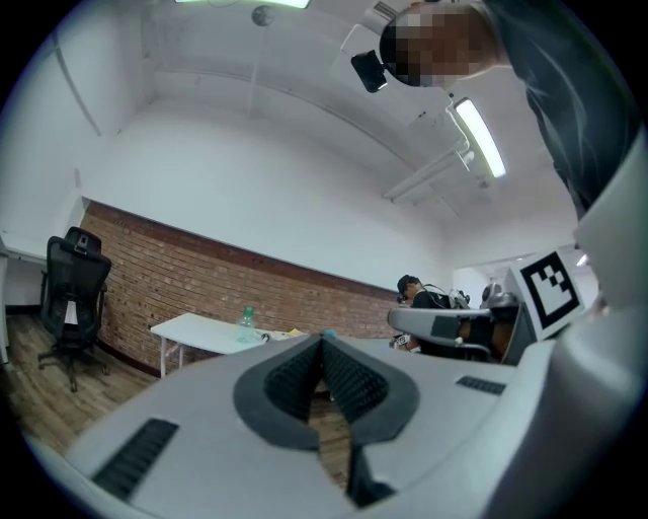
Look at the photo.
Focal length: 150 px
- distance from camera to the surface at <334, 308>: 165.7 centimetres
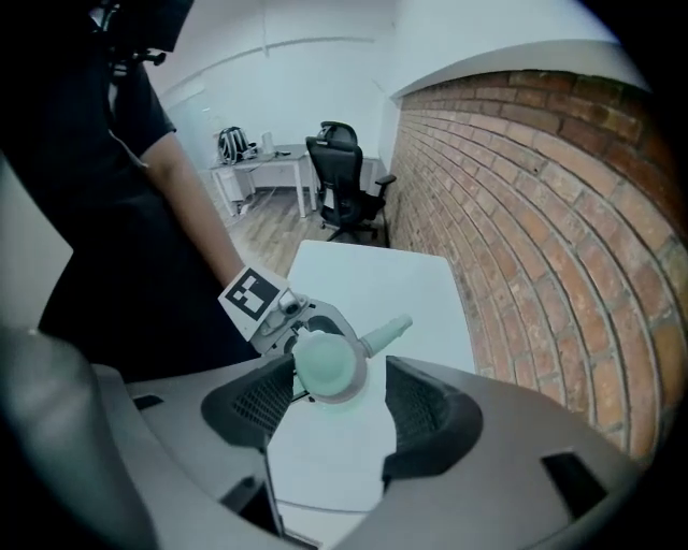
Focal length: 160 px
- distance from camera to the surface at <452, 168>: 55.2 centimetres
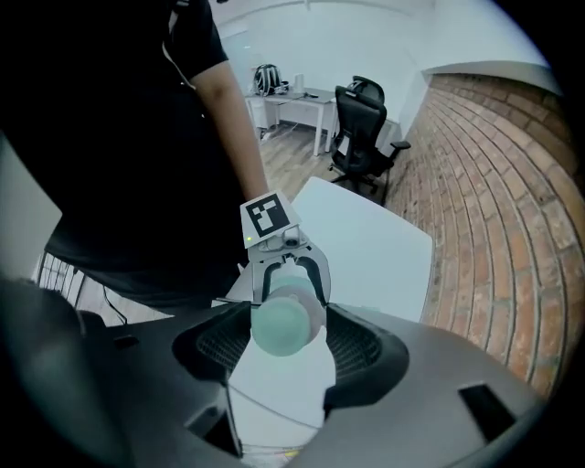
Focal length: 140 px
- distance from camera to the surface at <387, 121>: 109.6 centimetres
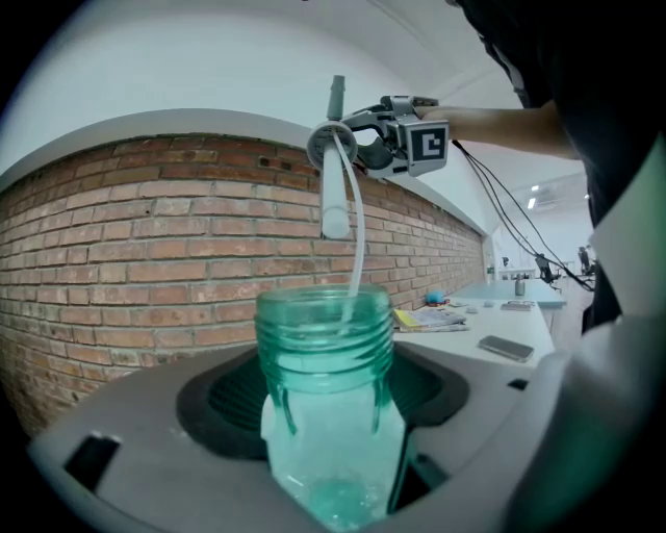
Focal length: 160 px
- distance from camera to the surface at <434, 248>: 96.7 centimetres
